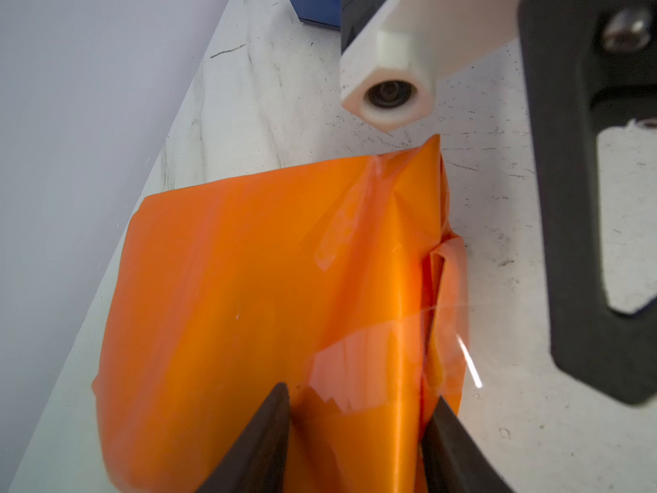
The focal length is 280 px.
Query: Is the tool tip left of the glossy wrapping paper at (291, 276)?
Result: No.
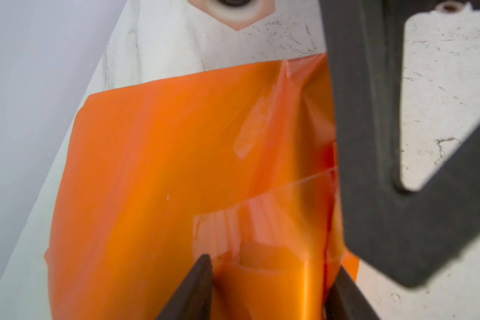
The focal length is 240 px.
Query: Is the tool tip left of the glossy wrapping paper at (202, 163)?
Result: No.
